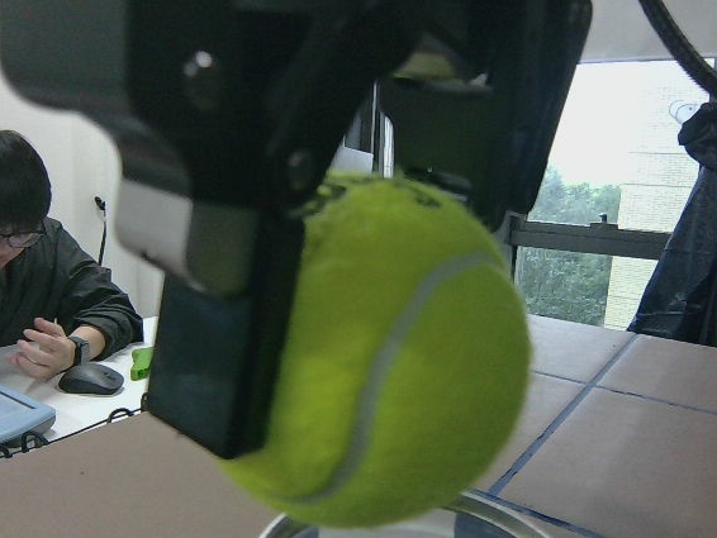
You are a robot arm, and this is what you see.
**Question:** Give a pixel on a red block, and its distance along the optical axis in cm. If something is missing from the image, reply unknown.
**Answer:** unknown

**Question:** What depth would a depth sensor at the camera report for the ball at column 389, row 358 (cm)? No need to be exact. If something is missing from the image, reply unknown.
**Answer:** 12

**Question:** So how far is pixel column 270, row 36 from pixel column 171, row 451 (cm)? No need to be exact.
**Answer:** 58

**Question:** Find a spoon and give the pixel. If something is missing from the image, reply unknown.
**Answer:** unknown

